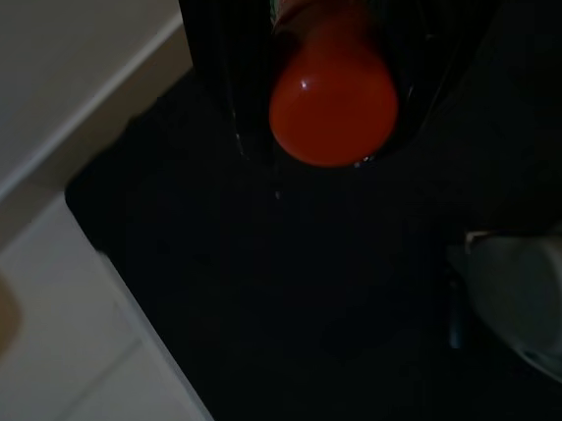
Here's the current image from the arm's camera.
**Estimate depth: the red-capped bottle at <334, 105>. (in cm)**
6.9 centimeters

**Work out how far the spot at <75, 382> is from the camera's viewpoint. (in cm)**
38.5 centimeters

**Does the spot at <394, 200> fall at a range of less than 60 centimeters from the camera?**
Yes

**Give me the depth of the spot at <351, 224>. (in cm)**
33.8 centimeters

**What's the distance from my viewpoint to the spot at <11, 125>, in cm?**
35.2 centimeters

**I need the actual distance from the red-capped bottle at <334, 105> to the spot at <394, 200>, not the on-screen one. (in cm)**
27.5 centimeters

